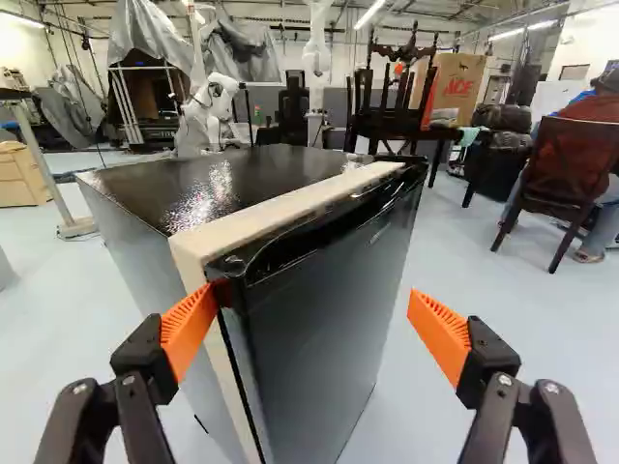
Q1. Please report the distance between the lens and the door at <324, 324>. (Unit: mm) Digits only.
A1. 286

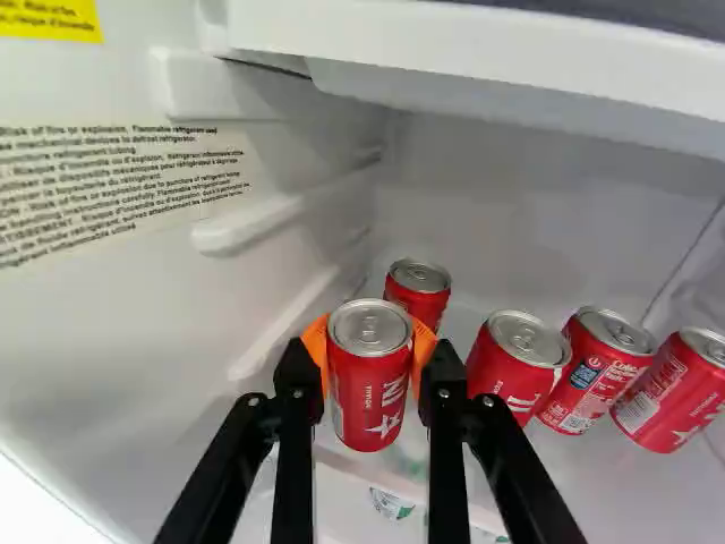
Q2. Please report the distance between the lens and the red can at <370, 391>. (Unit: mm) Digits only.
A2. 163

